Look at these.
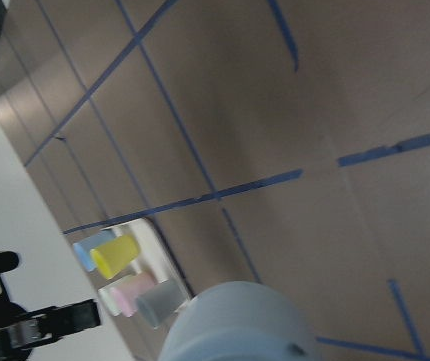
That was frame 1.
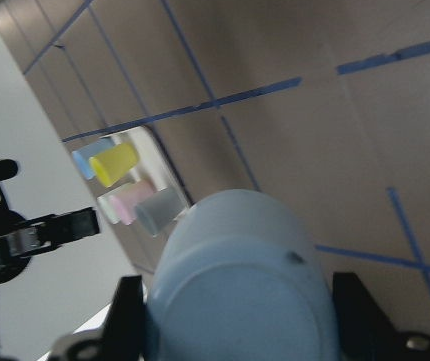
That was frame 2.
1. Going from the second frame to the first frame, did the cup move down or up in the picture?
down
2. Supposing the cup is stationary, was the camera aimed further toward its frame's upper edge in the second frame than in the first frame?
no
